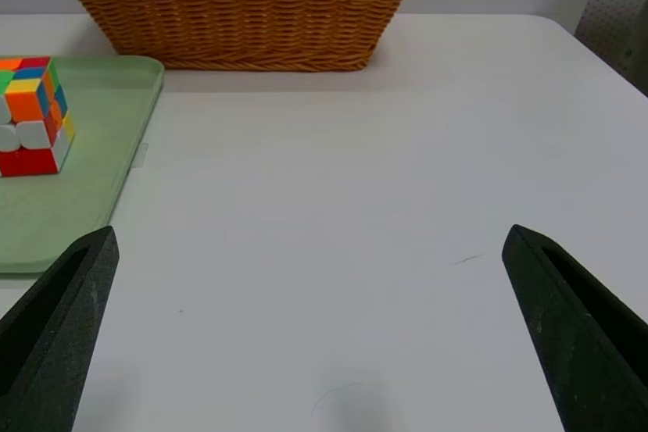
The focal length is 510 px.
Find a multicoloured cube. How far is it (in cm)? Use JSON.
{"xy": [1, 98], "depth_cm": 29.2}
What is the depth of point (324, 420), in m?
0.204
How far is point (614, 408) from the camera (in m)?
0.078
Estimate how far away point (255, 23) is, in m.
0.413
